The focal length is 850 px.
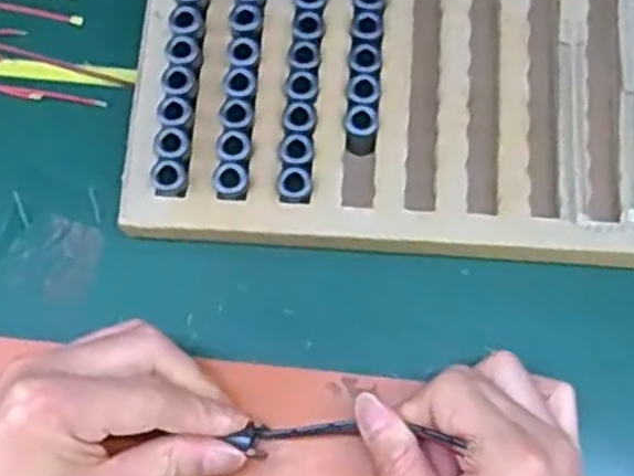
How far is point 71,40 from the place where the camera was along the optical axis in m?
0.481

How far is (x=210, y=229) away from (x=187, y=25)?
108mm

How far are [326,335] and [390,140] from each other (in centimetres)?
10.3

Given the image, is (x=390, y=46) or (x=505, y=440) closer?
(x=505, y=440)

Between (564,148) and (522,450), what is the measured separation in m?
0.167

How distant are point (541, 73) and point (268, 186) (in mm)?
162

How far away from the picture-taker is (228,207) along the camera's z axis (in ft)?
1.404

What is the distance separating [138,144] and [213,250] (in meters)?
0.065

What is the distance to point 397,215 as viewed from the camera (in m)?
0.421

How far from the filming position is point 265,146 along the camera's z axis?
43.1 centimetres

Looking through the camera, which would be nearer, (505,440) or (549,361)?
(505,440)

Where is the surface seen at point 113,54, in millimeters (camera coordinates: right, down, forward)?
(-112, -101, 476)

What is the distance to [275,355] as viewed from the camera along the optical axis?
0.430m

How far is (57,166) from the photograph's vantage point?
1.511ft

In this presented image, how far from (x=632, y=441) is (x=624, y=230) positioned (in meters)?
0.108

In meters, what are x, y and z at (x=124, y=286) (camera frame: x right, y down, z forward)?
(-0.098, 0.025, 0.438)

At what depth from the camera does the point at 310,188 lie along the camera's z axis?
422 millimetres

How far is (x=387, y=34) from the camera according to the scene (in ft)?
1.449

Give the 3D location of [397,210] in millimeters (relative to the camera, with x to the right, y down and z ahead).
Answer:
(40, -14, 421)

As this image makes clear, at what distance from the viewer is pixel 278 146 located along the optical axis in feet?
1.409

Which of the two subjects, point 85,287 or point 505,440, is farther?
point 85,287
